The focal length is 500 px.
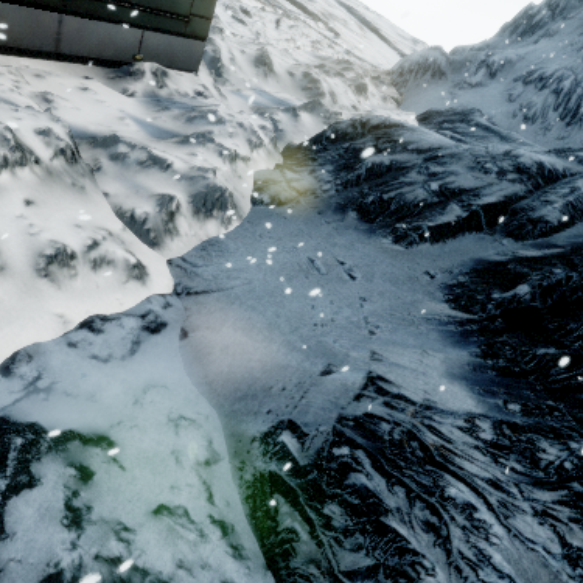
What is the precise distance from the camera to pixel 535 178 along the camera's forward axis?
31.0 ft

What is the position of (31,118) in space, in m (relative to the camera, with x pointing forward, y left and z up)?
(6.09, 3.39, 2.25)

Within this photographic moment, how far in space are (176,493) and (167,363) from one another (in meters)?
1.55

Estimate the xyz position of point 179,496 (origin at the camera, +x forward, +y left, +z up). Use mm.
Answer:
(3985, 888, -1587)

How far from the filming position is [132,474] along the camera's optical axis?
3.99 meters

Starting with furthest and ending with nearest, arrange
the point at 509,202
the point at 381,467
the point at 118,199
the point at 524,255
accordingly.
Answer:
the point at 509,202, the point at 524,255, the point at 118,199, the point at 381,467

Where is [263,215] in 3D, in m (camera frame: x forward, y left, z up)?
(8.07, 0.48, 1.27)

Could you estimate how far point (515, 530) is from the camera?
3.69m

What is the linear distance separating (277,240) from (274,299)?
1493mm

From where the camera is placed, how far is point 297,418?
189 inches

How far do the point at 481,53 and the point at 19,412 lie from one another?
24741mm

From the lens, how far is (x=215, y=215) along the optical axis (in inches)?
285

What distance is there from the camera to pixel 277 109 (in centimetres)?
1191

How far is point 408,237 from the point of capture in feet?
25.8

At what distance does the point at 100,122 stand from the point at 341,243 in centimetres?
451

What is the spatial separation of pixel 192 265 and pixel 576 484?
182 inches

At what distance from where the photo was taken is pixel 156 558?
3.52m

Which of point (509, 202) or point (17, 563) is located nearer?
point (17, 563)

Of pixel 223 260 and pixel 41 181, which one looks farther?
pixel 223 260

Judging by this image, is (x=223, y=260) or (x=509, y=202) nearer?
(x=223, y=260)

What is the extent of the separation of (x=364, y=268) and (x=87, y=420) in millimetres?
4250

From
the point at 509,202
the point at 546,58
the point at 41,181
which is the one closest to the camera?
the point at 41,181

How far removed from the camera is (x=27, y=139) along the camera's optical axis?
5780 mm
